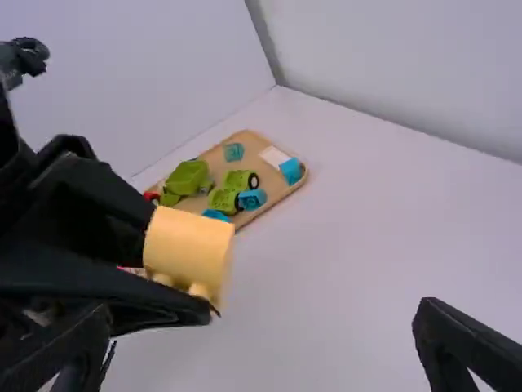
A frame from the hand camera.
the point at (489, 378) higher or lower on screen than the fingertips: lower
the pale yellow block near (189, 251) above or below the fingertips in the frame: above
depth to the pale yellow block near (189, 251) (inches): 4.7
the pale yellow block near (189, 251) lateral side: left
